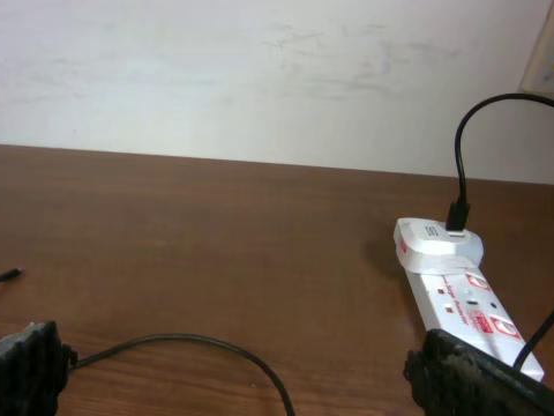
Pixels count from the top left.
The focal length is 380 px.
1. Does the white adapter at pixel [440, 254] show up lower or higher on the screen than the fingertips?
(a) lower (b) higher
b
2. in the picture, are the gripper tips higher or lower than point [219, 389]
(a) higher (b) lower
a
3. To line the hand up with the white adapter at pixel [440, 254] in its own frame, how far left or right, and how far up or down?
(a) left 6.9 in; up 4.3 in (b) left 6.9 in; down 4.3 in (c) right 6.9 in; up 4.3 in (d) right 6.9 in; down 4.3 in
d
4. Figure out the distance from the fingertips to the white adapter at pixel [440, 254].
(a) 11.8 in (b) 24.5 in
a
